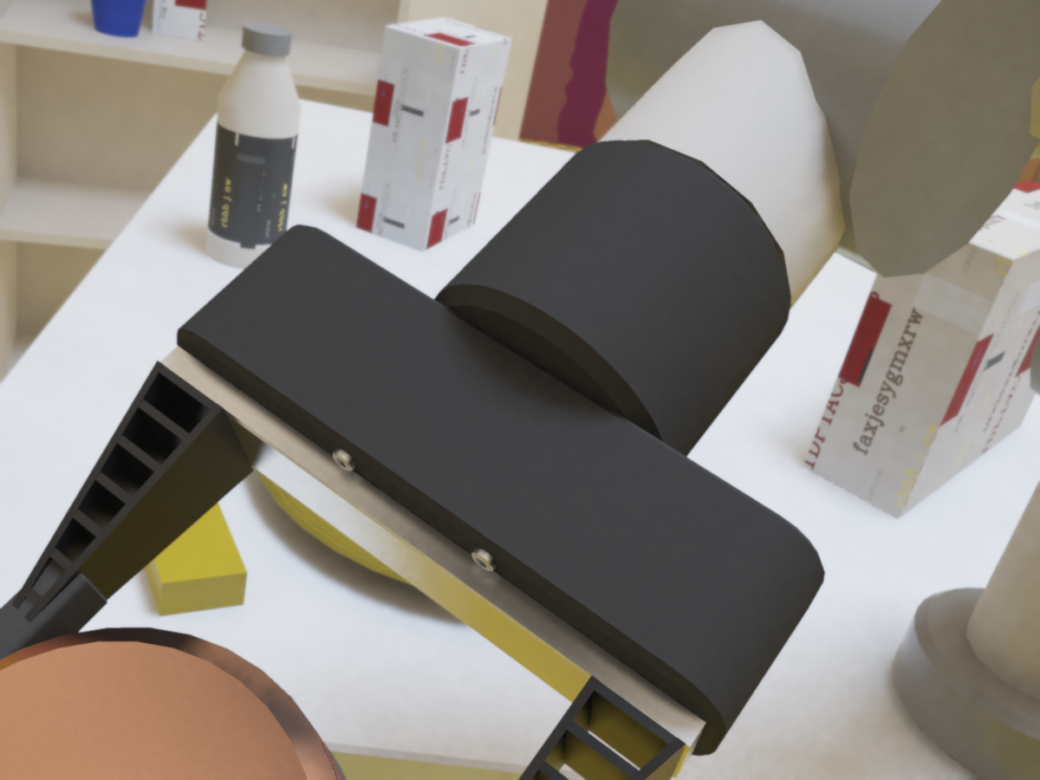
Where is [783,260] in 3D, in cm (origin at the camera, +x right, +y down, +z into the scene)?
(5.6, -2.7, 23.4)

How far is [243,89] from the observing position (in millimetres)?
688

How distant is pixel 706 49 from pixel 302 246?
0.10 m

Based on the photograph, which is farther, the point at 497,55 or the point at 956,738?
the point at 497,55

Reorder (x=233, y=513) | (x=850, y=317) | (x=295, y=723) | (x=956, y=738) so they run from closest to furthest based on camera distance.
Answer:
(x=295, y=723), (x=956, y=738), (x=233, y=513), (x=850, y=317)

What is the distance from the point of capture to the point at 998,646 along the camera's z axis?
45.0 centimetres

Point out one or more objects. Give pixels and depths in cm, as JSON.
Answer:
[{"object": "block", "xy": [199, 569], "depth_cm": 43.4}, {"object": "box", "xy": [937, 366], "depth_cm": 58.6}]

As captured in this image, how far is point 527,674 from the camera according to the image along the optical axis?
1.459 ft

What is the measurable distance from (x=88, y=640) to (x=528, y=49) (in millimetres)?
1531

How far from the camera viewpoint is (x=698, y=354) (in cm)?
21.6

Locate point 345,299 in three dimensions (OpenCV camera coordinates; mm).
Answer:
(-36, -18, 224)

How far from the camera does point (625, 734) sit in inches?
7.67

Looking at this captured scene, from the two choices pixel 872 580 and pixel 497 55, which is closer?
pixel 872 580

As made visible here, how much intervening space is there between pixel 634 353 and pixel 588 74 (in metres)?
3.73

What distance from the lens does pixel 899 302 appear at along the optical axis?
23.32 inches

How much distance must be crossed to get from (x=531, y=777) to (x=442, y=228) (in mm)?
697

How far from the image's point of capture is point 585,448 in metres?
0.20

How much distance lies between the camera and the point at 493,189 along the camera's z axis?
1.01 meters
